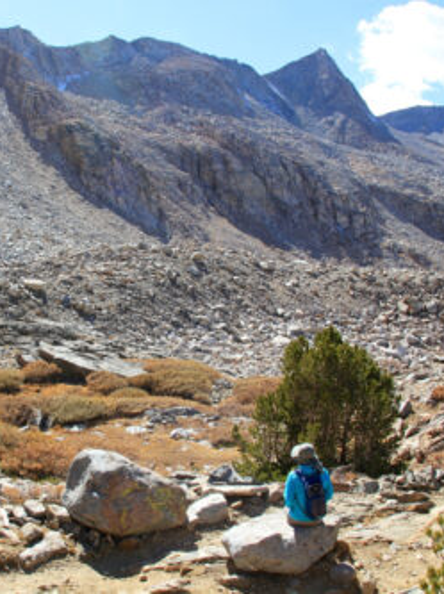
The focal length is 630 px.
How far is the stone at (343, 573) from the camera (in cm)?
592.8
